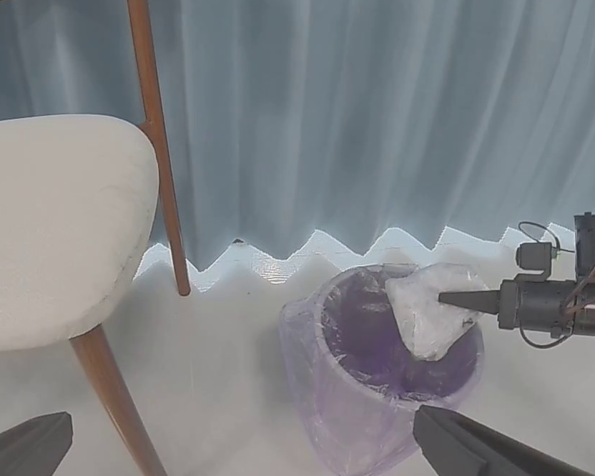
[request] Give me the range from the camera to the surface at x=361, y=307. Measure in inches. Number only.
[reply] 22.2
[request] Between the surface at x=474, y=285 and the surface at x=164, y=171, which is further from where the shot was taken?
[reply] surface at x=164, y=171
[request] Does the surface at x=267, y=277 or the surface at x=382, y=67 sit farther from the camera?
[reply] surface at x=267, y=277
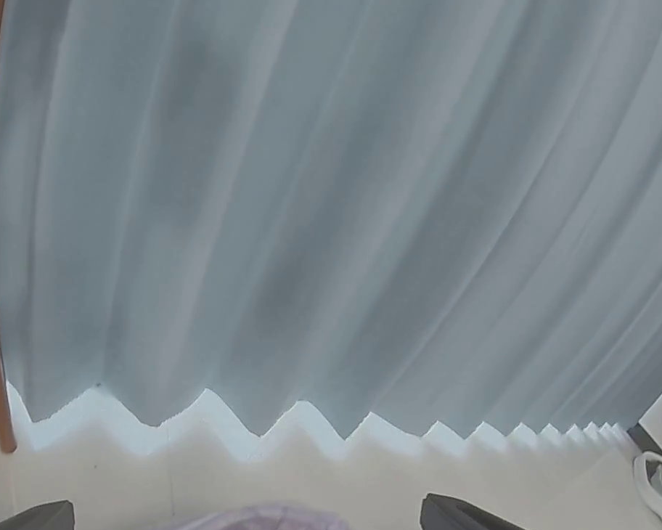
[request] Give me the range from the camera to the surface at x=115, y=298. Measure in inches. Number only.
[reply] 18.4
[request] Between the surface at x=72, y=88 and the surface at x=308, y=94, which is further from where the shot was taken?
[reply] surface at x=308, y=94
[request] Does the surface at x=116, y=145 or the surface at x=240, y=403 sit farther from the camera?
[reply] surface at x=240, y=403
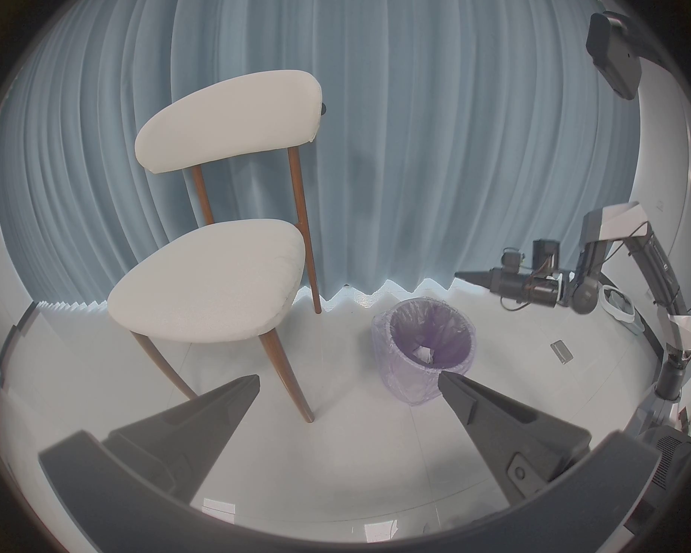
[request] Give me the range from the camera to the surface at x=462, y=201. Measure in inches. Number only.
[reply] 26.4
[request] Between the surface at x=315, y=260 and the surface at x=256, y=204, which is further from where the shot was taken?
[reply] surface at x=315, y=260
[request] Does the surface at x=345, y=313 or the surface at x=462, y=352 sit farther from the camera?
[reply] surface at x=345, y=313
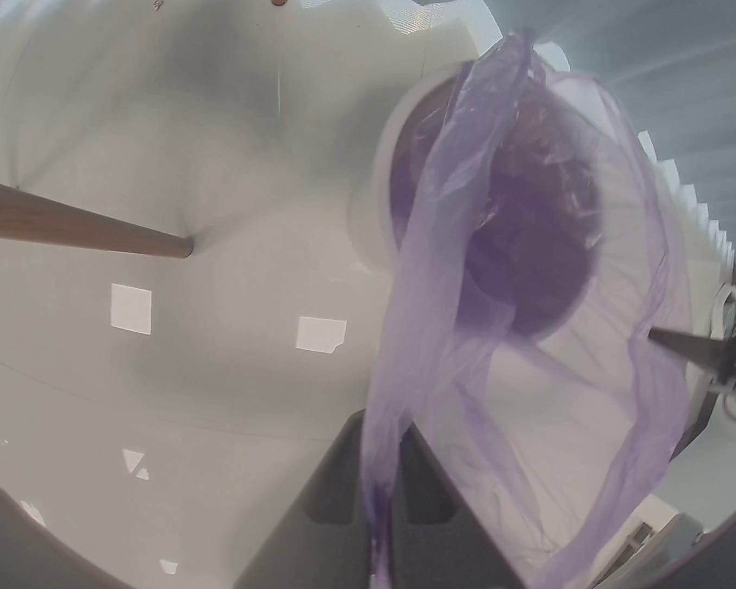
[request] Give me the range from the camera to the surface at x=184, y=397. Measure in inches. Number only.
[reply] 15.2
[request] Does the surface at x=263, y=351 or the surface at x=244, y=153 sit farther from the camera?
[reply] surface at x=263, y=351
